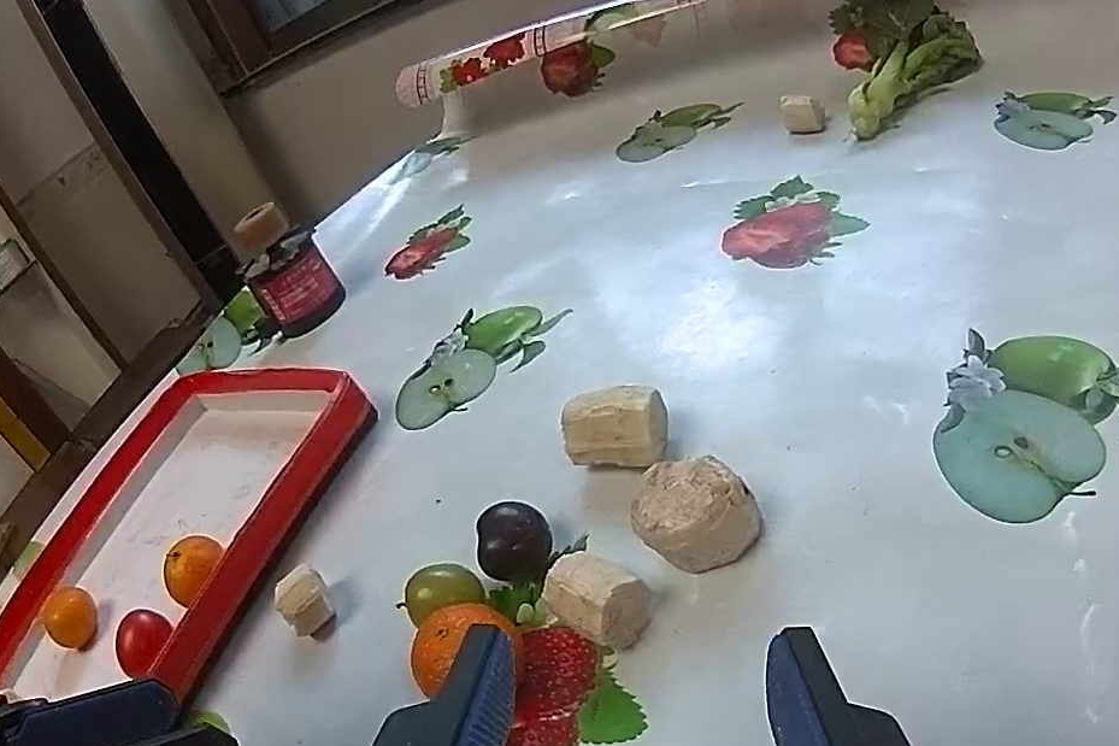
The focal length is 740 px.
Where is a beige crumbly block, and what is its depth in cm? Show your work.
Location: (696, 514)
Edge pixels: (647, 471), (741, 554)
Apparent size = sqrt((741 - 647)**2 + (554 - 471)**2) = 125 px
Actual size ~ 3.9 cm
Depth = focal length * actual size / apparent size = 740 * 3.9 / 125 = 23.1 cm
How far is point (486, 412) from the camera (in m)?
0.337
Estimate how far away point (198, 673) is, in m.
0.273
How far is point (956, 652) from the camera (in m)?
0.188
